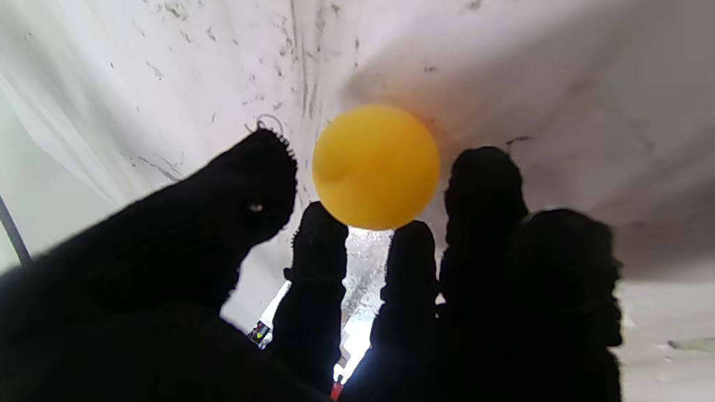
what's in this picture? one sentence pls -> A yellow-orange ball sits at the fingertips of a dark, hand-like gripper against a scuffed whitish background.
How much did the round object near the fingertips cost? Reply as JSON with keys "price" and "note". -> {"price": null, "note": "can't tell the price from a photo"}
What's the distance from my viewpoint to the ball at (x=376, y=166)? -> 10.7 centimeters
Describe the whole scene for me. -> A dark, silhouetted hand-like gripper reaches in from the bottom of the frame, with its fingers spread around a smooth yellow-orange ball. Behind it is a whitish surface with dark specks and scuff marks. Bright light shows between the fingers, and a bit of something red is visible near the bottom edge.
